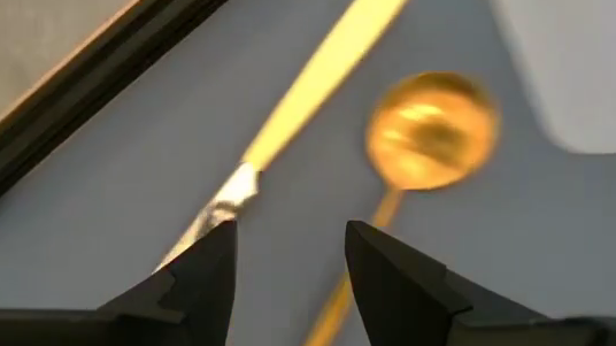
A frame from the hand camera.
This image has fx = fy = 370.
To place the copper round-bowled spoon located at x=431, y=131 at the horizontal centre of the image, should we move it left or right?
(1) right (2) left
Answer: 2
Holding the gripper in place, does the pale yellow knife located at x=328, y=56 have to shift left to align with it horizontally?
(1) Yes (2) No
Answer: 1
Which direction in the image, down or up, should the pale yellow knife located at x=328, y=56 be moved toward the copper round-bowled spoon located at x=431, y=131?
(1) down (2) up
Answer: 1
